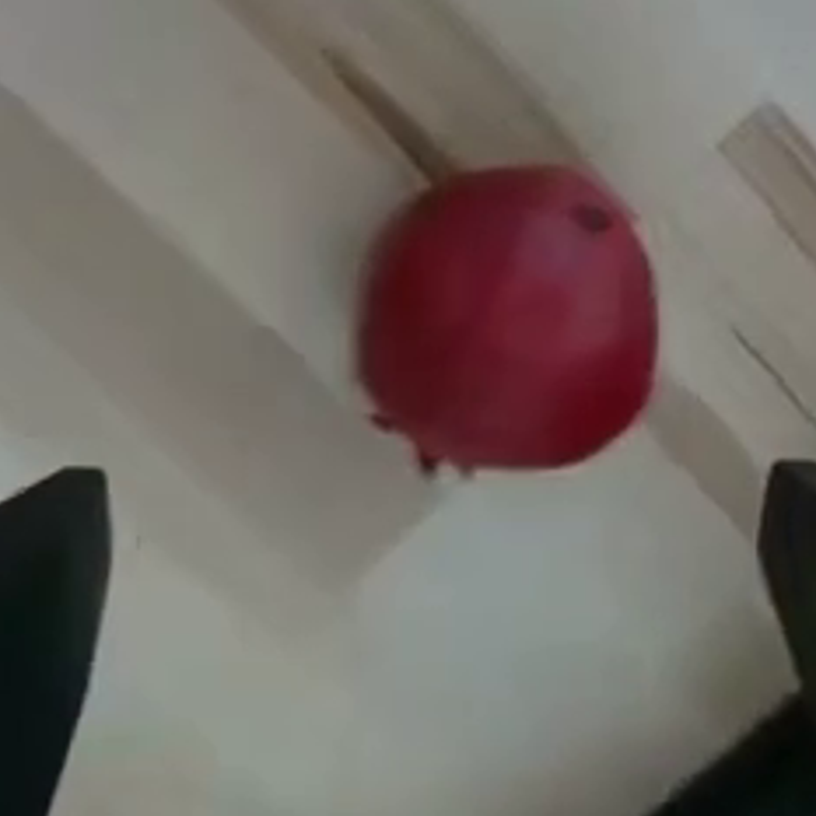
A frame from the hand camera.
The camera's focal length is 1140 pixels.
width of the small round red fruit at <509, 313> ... 4.5 centimetres.
